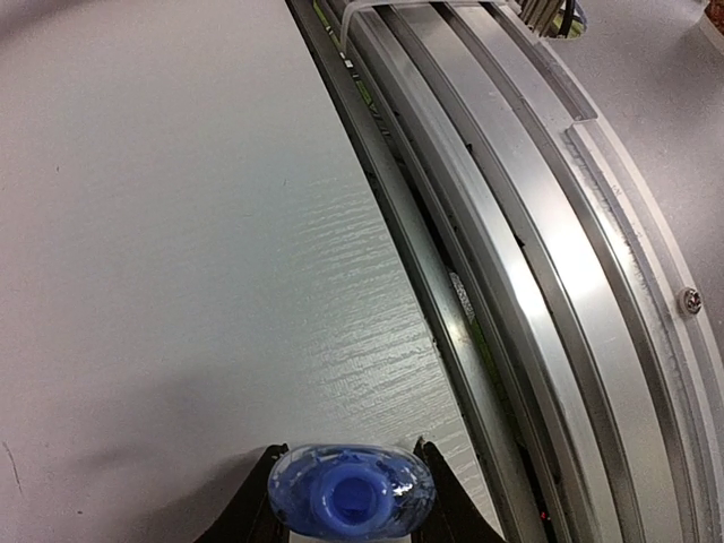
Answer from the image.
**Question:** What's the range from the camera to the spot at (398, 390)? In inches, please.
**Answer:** 4.2 in.

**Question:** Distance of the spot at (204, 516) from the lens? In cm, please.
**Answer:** 8.8 cm.

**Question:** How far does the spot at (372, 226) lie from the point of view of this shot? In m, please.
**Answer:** 0.123 m.

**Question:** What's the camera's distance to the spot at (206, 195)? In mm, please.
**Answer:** 121 mm.

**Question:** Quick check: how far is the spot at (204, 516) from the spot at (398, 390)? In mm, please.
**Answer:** 68 mm.

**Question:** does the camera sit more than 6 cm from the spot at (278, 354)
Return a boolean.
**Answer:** True

